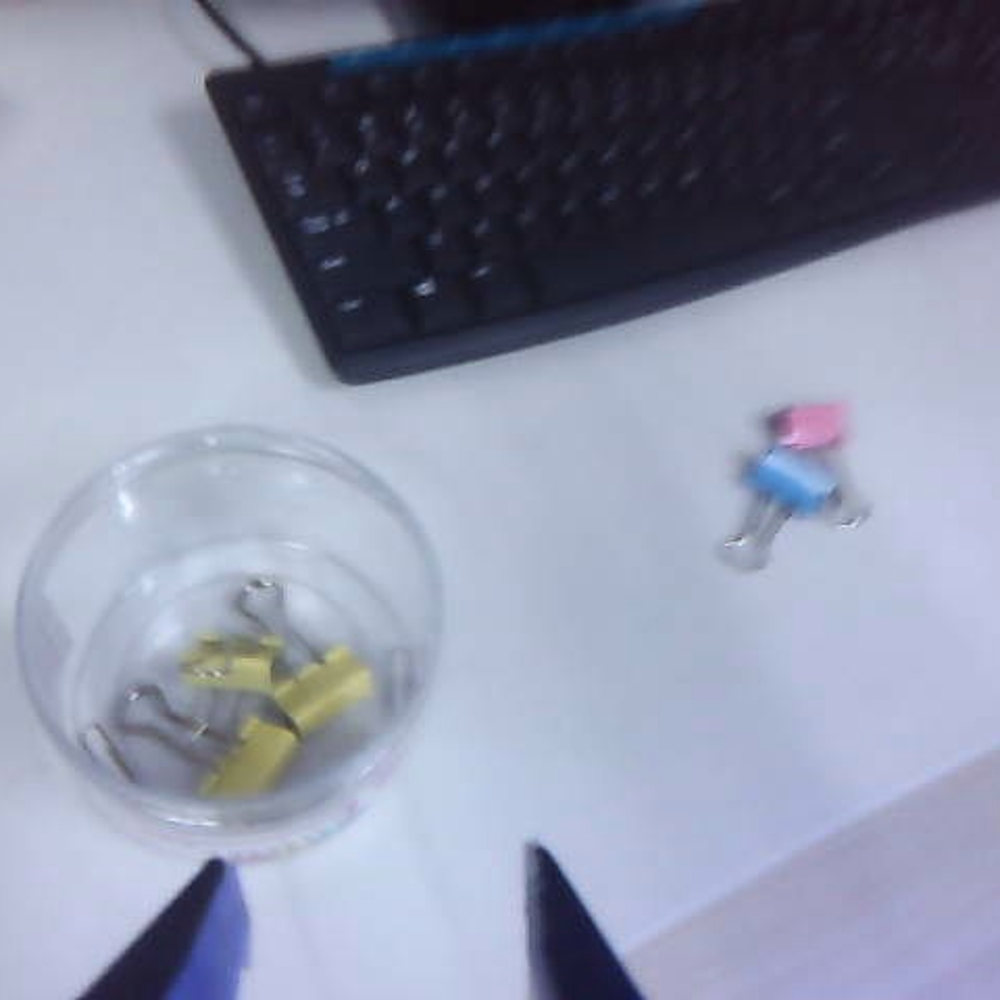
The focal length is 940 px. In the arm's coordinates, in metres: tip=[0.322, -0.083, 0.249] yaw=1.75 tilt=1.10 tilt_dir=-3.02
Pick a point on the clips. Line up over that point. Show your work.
Clips: pixel (273, 719)
Going straight down, the gripper lands: below the image
Gap right in the image ≈ -0.030 m
Gap up in the image ≈ 0.078 m
Image right, in the arm's axes = (cos(yaw), sin(yaw)) = (cos(1.75), sin(1.75)) = (-0.178, 0.984)
Image up, in the arm's axes = (-sin(yaw), cos(yaw)) = (-0.984, -0.178)
Move = gap right × image right + gap up × image up = -0.030 × (-0.178, 0.984) + 0.078 × (-0.984, -0.178) = (-0.071, -0.043) m
Goal = tip + move = (0.322, -0.083) + (-0.071, -0.043) = (0.251, -0.126) m
Length of the move = √((-0.071)² + (-0.043)²) = 0.083 m
Lined up to begin with (within 0.02 m)? 0.083 ≥ 0.02, so no
